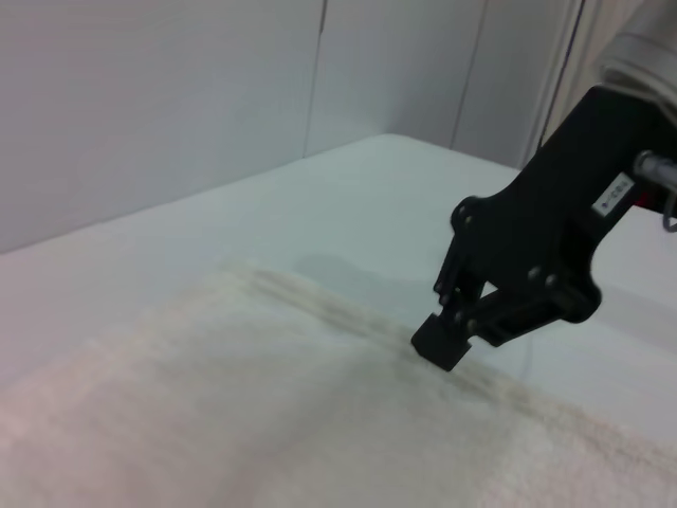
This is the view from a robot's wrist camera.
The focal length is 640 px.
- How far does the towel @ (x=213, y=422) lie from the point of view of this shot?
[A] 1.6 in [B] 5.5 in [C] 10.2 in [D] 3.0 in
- C
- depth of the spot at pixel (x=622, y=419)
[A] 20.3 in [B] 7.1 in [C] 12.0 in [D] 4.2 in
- C
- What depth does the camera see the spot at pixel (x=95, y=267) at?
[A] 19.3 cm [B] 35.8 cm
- B
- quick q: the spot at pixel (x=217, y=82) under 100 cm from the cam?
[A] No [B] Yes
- B
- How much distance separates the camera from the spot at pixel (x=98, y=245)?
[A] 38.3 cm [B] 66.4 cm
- A
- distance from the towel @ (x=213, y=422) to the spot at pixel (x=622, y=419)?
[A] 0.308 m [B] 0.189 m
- B
